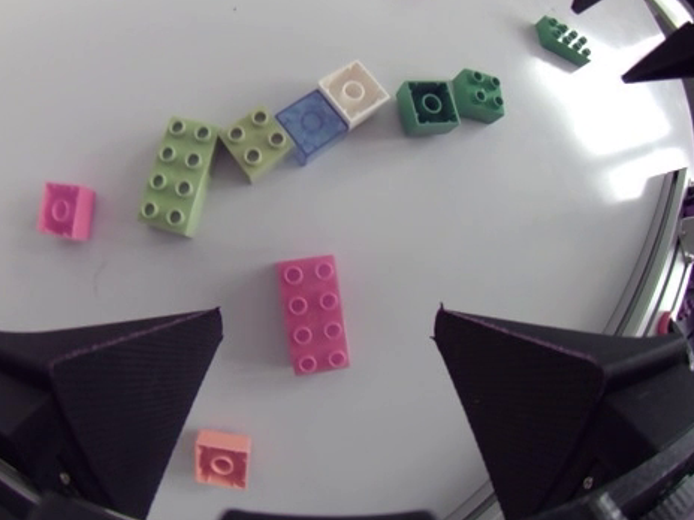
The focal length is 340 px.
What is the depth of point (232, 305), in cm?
18.7
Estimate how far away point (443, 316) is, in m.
0.100
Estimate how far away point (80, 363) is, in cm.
4.4
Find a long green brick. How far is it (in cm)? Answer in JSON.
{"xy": [177, 186], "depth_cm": 16.7}
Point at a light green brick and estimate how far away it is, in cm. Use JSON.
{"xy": [256, 141], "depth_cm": 17.8}
